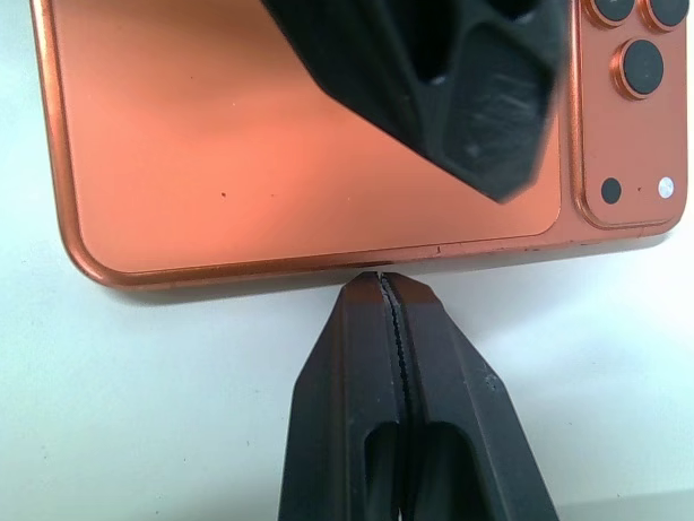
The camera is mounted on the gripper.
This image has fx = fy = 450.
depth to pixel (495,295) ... 4.6 inches.
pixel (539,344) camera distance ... 4.6 inches.
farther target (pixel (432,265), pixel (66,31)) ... Pixel (432,265).
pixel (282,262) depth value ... 3.6 inches.
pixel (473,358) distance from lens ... 2.7 inches.
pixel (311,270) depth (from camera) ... 3.7 inches.
